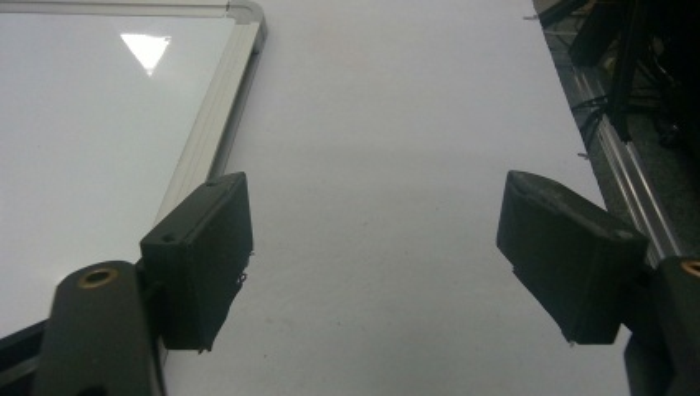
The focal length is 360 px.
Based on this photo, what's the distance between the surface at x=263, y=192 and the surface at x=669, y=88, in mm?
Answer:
1365 mm.
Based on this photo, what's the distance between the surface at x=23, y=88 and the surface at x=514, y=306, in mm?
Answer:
283 mm.
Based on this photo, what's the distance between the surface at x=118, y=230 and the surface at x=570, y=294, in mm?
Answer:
171 mm.
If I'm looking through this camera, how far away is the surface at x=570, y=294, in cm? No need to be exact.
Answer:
8 cm.
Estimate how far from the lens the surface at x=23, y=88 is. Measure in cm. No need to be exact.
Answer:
21 cm.
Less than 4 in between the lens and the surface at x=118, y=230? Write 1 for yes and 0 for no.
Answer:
0
